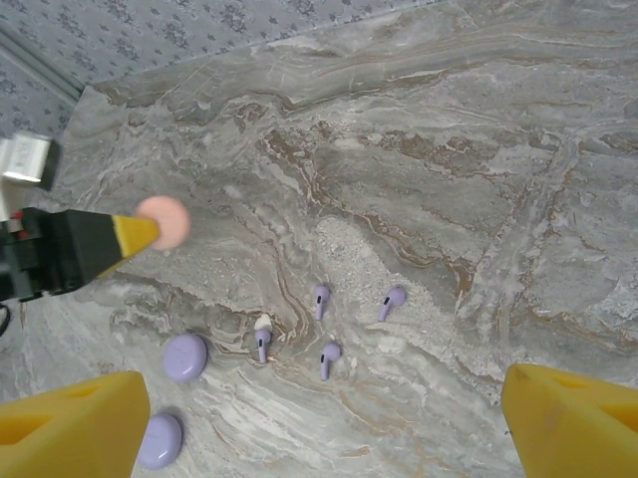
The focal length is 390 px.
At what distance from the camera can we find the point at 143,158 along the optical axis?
59.2 cm

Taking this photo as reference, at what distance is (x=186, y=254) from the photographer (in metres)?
0.48

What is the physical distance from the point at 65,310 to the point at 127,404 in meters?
0.54

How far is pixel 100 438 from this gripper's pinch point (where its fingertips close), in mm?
48

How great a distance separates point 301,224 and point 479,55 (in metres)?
0.27

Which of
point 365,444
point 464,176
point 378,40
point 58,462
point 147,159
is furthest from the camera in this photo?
point 147,159

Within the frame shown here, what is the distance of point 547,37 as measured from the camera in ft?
1.31

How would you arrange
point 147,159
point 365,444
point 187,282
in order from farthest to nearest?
point 147,159
point 187,282
point 365,444

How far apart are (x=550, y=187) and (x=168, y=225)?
0.34m

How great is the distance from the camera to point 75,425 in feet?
0.23

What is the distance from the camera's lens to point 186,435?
1.262ft

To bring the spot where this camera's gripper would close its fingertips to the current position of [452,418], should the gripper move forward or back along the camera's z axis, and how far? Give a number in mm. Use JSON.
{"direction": "forward", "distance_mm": 208}

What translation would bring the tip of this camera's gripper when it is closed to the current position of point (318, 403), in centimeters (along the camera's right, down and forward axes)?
(-0.3, 11.1, 25.3)

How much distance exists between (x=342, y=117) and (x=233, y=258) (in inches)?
8.31

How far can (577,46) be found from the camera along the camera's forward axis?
381 mm

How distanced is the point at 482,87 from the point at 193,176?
37.2 centimetres

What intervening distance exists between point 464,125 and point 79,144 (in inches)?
25.34

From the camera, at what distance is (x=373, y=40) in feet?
1.63

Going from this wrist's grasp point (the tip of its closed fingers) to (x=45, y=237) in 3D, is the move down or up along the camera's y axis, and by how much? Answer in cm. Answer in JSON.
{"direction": "up", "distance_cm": 3.7}

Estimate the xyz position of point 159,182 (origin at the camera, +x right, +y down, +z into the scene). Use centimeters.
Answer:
(-23.1, -8.1, 55.5)

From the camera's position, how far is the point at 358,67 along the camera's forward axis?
487mm

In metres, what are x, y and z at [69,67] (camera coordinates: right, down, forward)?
(-0.490, -0.337, 0.753)

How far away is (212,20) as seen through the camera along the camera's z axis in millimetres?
589

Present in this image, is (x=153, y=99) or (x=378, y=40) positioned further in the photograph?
(x=153, y=99)

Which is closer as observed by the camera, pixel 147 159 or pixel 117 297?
pixel 117 297

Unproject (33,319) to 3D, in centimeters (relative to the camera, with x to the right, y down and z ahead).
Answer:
(-40.9, 11.4, 54.9)
